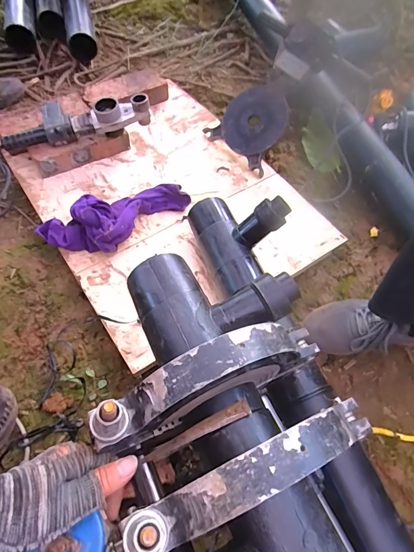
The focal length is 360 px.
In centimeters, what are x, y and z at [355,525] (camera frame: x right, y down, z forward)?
(19.3, 32.5, 46.5)

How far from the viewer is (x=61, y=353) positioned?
2.209 feet

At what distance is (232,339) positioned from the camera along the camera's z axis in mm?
339

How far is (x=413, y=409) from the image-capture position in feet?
2.120

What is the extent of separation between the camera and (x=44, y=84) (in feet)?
3.730

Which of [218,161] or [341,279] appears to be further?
[218,161]

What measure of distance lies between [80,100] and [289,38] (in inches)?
21.88

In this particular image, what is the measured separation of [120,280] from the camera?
72.1cm

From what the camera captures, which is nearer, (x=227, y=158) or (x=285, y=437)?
(x=285, y=437)

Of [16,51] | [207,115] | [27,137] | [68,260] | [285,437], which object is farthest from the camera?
[16,51]

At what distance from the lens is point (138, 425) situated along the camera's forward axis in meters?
0.335

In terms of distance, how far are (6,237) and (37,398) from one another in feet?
1.251

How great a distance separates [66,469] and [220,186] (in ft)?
2.279

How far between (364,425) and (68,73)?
1297 mm

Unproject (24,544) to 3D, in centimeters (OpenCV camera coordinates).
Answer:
(-13.8, 20.3, 27.1)

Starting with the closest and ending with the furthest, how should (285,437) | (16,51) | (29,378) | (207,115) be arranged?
(285,437) → (29,378) → (207,115) → (16,51)

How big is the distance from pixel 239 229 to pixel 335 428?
0.421m

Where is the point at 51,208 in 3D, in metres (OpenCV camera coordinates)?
(-0.355, -0.154, 0.816)

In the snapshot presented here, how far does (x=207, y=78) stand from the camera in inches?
46.06

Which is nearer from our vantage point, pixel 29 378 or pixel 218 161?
pixel 29 378

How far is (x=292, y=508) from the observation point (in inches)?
12.48

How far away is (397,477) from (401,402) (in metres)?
0.126

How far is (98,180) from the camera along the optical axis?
34.58 inches
